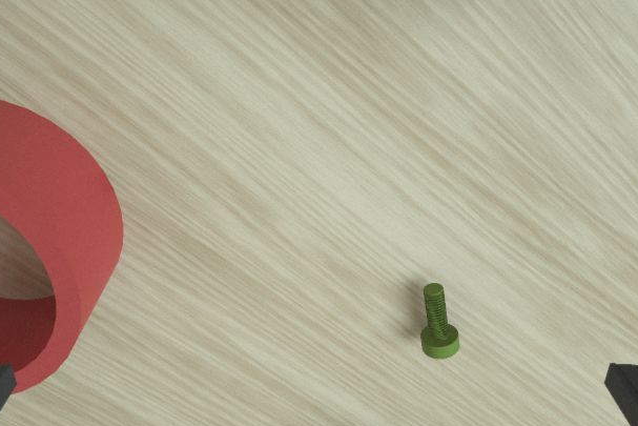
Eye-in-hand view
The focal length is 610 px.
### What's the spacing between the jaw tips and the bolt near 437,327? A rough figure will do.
14 cm

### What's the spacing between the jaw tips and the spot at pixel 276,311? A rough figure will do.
14 cm

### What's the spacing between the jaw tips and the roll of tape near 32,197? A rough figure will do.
11 cm

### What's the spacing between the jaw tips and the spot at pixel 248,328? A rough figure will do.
14 cm

